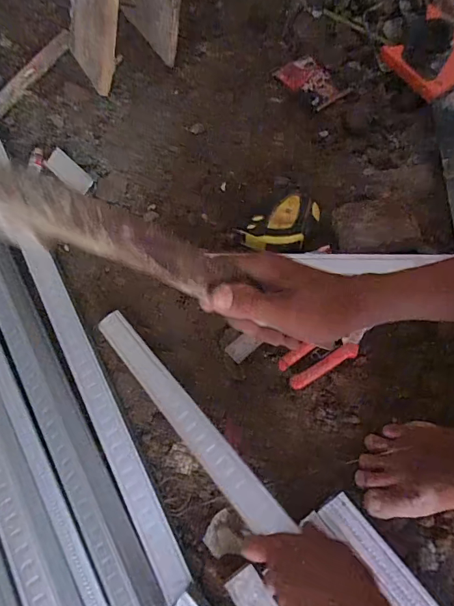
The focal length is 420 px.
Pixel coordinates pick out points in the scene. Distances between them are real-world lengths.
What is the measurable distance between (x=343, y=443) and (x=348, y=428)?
0.73 inches

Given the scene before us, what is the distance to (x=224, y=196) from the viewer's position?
0.640 meters

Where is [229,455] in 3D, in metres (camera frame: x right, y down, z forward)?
(0.002, 0.157, 0.432)

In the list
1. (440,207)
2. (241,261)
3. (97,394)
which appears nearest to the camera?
(241,261)

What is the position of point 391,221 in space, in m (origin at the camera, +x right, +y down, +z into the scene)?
(0.228, -0.112, 0.579)

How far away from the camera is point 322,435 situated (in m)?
0.495

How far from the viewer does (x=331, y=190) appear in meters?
0.595

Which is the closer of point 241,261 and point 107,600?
point 241,261

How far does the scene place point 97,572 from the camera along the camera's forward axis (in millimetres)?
423

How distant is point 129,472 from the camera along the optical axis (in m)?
0.478

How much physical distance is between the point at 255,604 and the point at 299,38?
82.5 cm

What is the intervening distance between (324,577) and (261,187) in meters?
0.494

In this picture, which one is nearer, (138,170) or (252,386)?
(252,386)

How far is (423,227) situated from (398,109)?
199 millimetres

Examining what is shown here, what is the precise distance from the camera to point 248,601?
42.8 cm

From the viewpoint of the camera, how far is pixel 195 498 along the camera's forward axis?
1.612 feet

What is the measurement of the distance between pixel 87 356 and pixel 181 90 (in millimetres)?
462

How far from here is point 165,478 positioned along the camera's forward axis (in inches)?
19.61

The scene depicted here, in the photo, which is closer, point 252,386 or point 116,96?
point 252,386

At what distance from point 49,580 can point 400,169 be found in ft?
2.167

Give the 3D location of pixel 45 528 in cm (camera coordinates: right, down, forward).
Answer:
(-18.4, 22.8, 42.6)

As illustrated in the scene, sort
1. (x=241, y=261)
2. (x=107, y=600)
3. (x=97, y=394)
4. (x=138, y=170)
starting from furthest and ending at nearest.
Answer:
1. (x=138, y=170)
2. (x=97, y=394)
3. (x=107, y=600)
4. (x=241, y=261)

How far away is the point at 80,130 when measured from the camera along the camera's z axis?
0.685m
